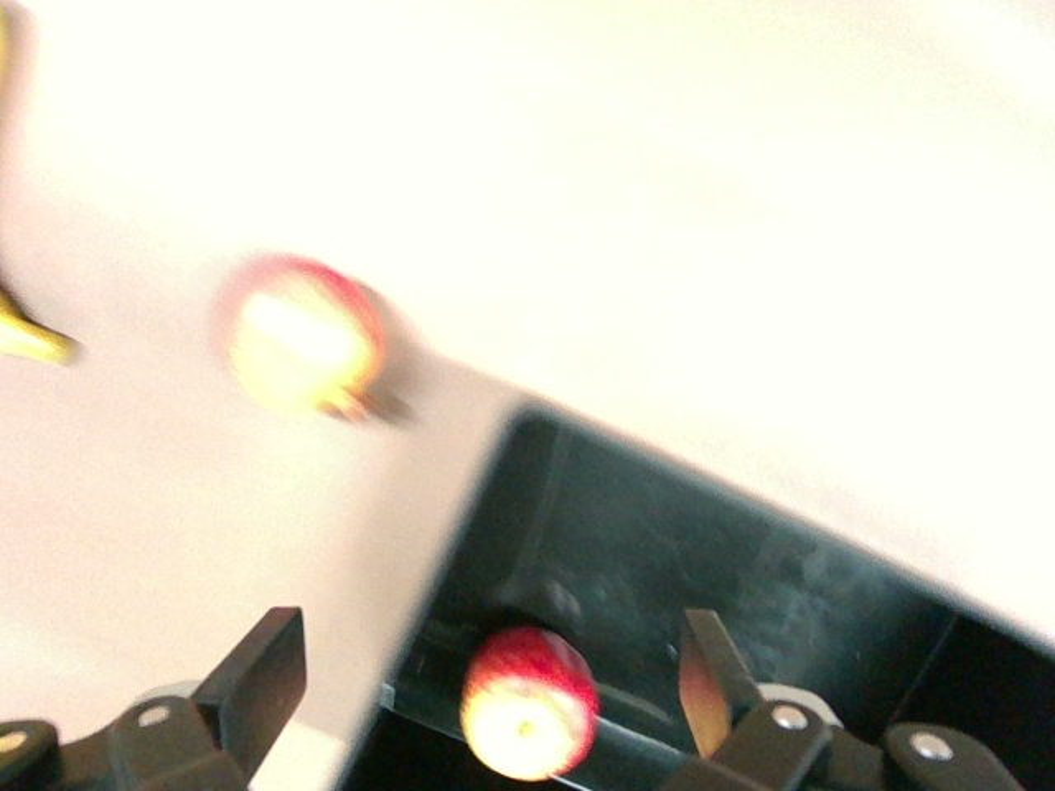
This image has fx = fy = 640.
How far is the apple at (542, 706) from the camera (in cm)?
33.6
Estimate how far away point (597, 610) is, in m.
0.387
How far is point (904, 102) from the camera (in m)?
0.341
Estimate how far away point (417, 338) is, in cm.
36.3
